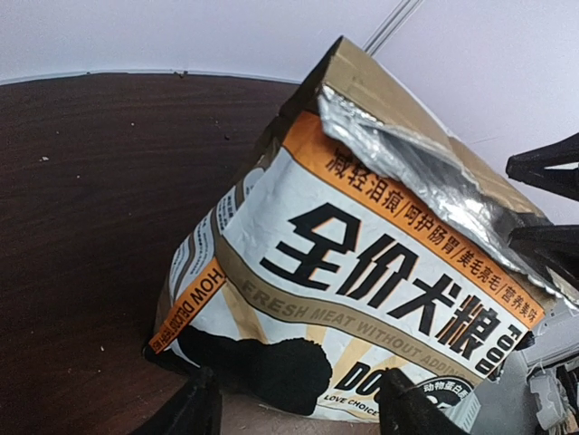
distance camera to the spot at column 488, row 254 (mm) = 153
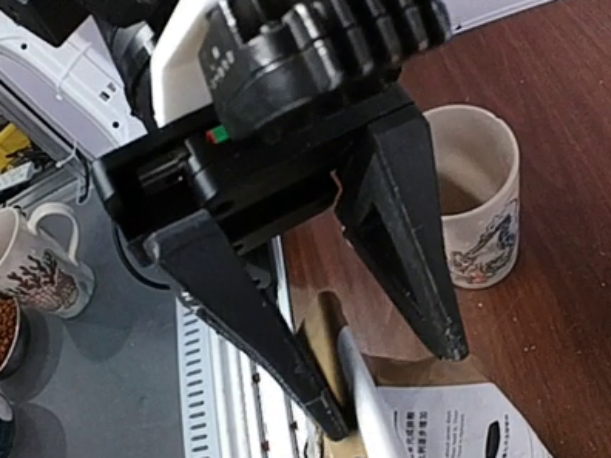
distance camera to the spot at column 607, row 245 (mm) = 392
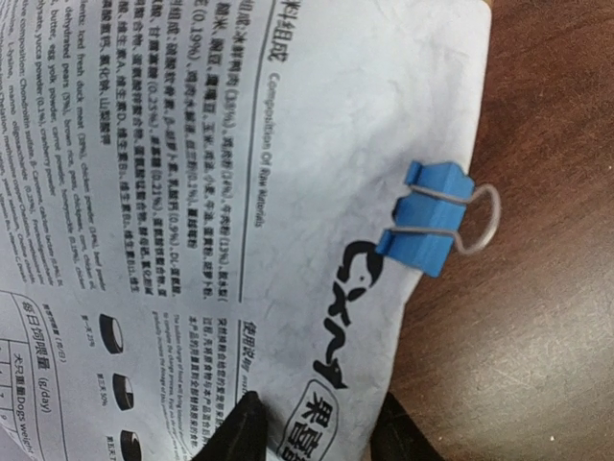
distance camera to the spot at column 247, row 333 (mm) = 99
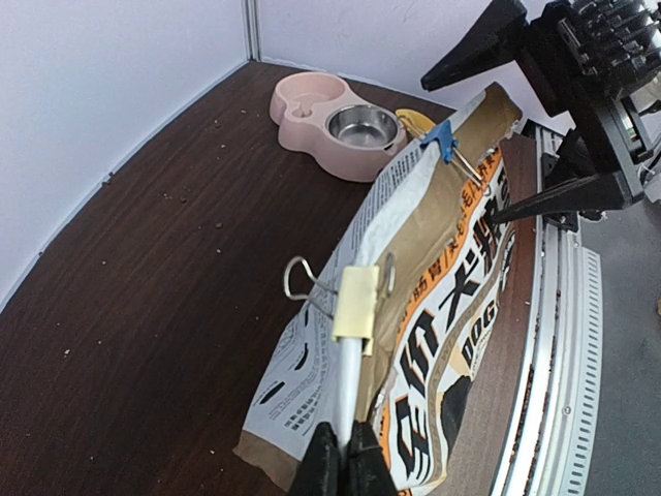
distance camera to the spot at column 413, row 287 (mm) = 139
